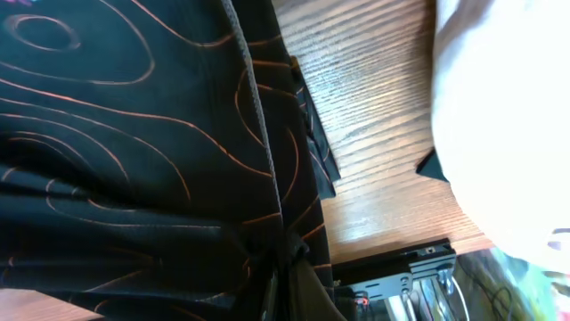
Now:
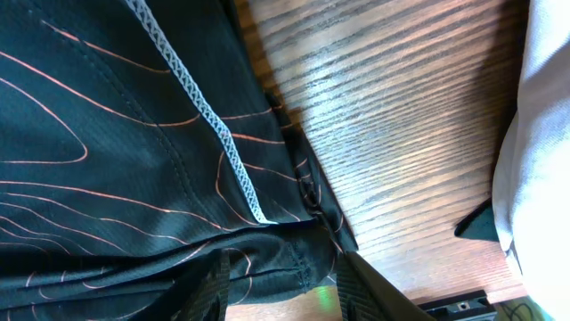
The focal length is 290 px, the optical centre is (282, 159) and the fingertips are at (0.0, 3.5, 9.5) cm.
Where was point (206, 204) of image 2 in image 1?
[220, 114]
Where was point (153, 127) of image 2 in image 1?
[198, 48]
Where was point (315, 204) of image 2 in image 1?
[309, 130]
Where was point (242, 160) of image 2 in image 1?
[257, 82]
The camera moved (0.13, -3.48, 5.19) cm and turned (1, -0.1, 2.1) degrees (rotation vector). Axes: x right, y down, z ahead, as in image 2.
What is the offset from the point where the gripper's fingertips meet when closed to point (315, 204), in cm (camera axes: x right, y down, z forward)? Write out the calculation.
Same point in image 1: (309, 130)
Lens distortion: small
Corrected for the turn = (309, 130) rotated by (-1, 0.1, -2.1) degrees = (308, 134)
Disparity in y = 134 - 204 = -70 px
Pixels from centre = 134 - 159 = -25 px
Depth = (focal length * move down - pixels from centre * move ahead) / disparity = (290 * (-3.48) - (-25) * 5.19) / (-70) = (-1009.2 - (-129.75)) / (-70) = -879.45 / (-70) = 12.6 cm
Right of the camera = (x - centre x) * depth / focal length = (315 - 282) * 12.6 / 290 = 1.4 cm
Down from the camera = (y - centre y) * depth / focal length = (204 - 159) * 12.6 / 290 = 2.0 cm
Offset = (right, down, depth) - fingertips = (1.4, 2.0, 12.6) - (0.0, 3.5, 9.5) = (1.4, -1.5, 3.1) cm
Would closing now pinch that exact spot? no
